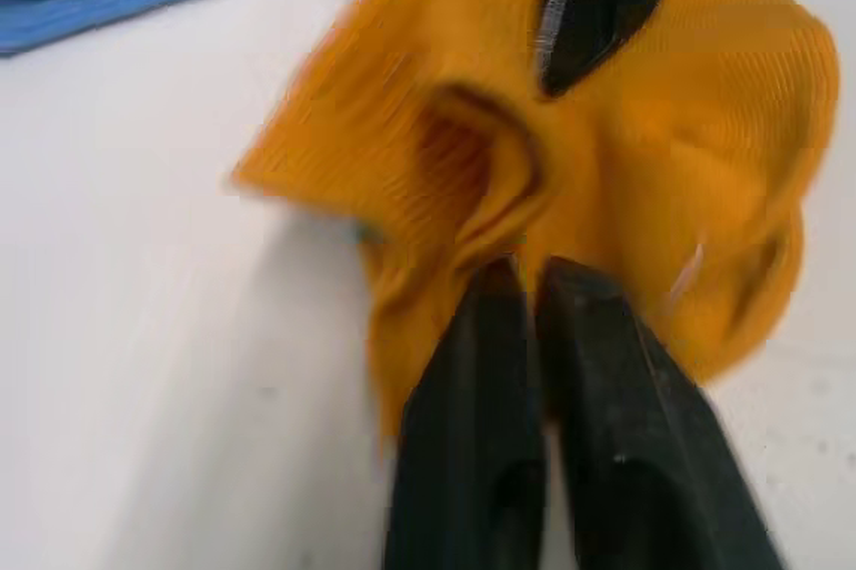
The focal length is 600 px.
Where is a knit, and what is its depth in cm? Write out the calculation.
Location: (663, 175)
Edges: (328, 35), (772, 324)
Span in the image = √((772 - 328)² + (324 - 35)²) = 530 px
Actual span ≈ 8.9 cm
Depth = focal length · actual span / span in the image = 600 · 8.9 / 530 = 10.1 cm
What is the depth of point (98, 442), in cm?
10.2
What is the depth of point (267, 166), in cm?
9.3
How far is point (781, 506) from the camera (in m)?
0.10
